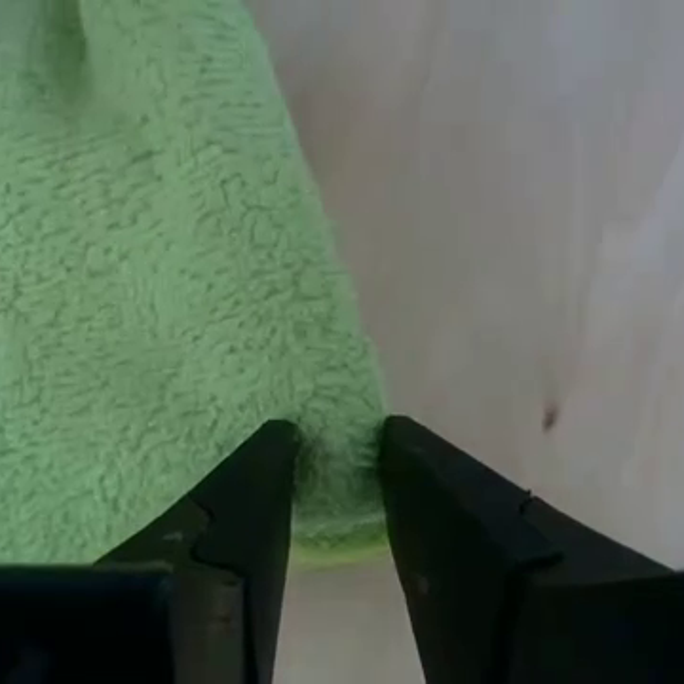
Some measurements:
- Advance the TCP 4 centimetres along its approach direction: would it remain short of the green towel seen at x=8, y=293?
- No
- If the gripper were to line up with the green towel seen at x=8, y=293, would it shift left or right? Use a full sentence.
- Relative to the gripper, the green towel seen at x=8, y=293 is on the left.
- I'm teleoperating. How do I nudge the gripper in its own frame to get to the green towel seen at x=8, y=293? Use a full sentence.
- The fingertips will meet the green towel seen at x=8, y=293 after a gripper-frame move of 6.1 centimetres left, 2.5 centimetres up and 1.8 centimetres forward.
